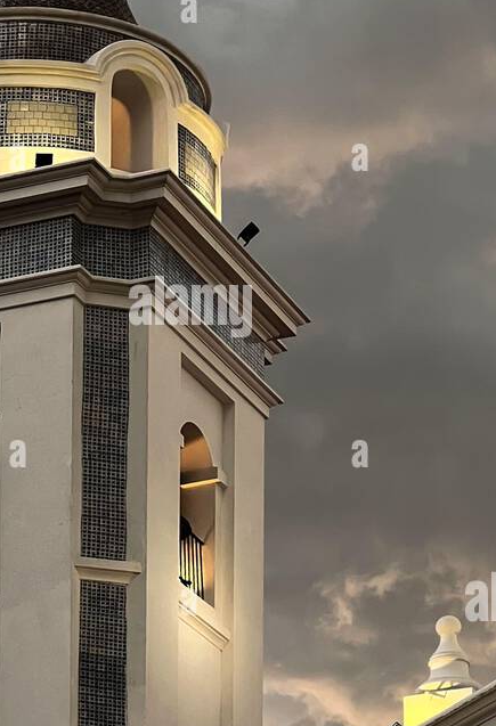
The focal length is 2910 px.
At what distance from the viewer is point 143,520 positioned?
24567 millimetres

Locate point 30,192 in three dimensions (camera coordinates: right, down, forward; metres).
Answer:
(-1.89, -1.48, 25.17)

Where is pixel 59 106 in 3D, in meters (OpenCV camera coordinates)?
(-1.69, -2.31, 26.14)

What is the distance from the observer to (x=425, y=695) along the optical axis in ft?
77.7

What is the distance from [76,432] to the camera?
24633mm

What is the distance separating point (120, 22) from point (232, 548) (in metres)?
4.97

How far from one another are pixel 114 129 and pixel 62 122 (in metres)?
1.04

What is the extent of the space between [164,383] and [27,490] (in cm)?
161

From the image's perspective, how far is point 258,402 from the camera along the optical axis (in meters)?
27.6

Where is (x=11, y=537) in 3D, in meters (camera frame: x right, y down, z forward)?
(-1.99, 1.47, 24.51)

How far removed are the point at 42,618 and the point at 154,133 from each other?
5029 mm

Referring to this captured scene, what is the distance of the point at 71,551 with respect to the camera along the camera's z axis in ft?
79.4

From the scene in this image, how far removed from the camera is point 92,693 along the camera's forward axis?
23951 millimetres

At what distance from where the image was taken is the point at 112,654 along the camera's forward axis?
2416cm

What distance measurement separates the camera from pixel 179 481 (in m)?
26.0

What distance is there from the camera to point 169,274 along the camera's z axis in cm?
2579

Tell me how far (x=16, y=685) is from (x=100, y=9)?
6850 millimetres

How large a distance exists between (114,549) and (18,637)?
111 cm
